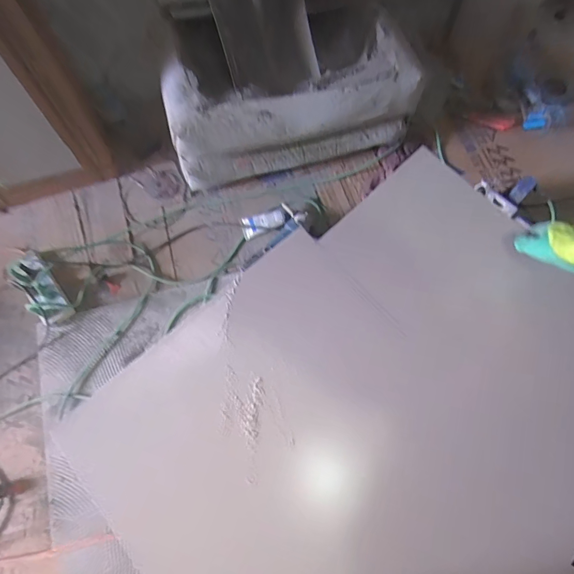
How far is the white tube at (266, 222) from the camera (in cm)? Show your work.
Endpoints: (242, 230), (286, 217)
Real size ≈ 12.9 cm
Size in pixels = √((286 - 242)² + (230 - 217)²) = 46 px
Focal length ≈ 370 px
Depth = focal length · real size / size in pixels = 370 · 12.9 / 46 = 103.8 cm
